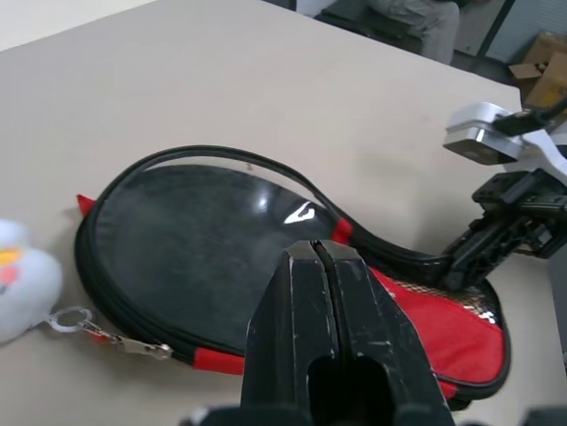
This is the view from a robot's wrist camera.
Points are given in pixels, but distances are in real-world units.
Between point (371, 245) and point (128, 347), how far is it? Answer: ~16.6 cm.
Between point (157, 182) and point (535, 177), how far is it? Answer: ~24.7 cm.
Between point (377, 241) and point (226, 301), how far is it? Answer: ~11.5 cm.
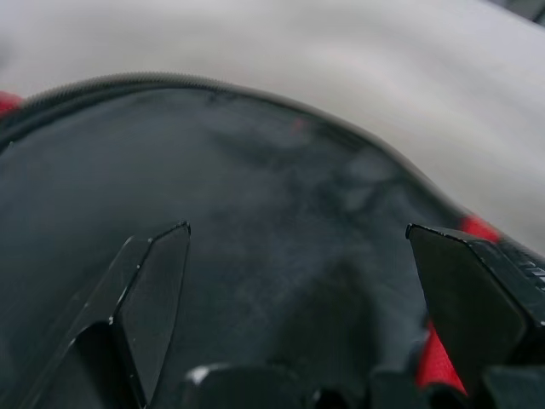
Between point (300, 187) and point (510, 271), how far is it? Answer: ~8.9 cm.
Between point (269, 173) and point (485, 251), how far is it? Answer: ~9.1 cm.
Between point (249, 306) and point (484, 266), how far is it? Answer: ~6.5 cm.
